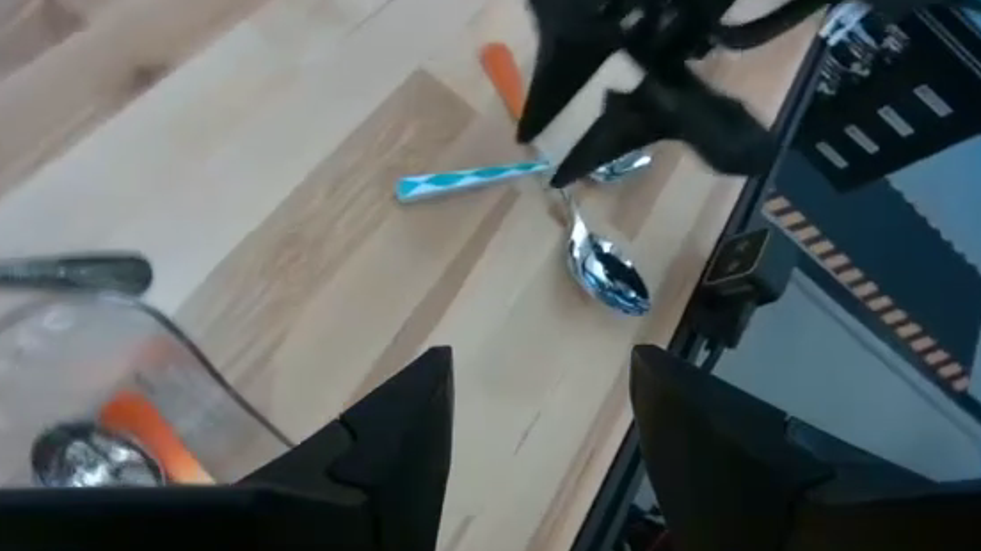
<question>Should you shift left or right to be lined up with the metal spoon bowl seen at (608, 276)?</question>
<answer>right</answer>
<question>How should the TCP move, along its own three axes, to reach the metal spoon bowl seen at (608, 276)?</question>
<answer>right by 6.2cm; down by 6.8cm; forward by 23.7cm</answer>
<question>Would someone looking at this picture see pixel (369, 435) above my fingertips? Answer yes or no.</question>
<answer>no</answer>
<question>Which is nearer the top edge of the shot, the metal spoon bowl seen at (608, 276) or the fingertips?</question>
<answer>the metal spoon bowl seen at (608, 276)</answer>
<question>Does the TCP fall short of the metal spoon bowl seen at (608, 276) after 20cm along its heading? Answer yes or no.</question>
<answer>yes</answer>
